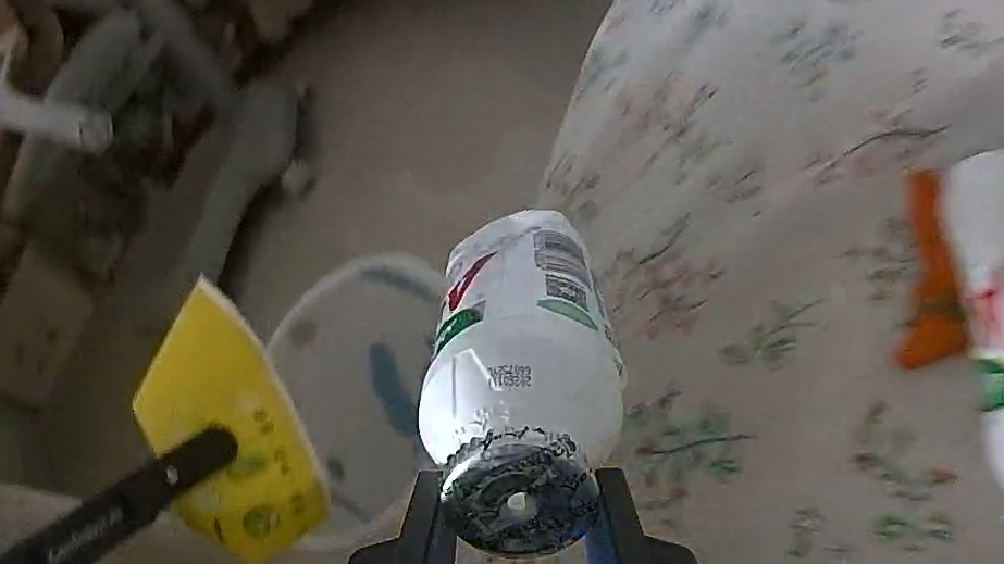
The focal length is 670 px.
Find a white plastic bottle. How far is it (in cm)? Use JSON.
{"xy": [520, 392], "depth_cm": 11.3}
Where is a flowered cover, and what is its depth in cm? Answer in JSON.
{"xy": [877, 5], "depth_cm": 26.8}
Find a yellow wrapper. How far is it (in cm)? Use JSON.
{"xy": [212, 373], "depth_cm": 27.7}
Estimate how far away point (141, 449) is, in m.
1.105
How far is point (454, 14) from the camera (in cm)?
113.9
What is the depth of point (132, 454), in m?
1.116
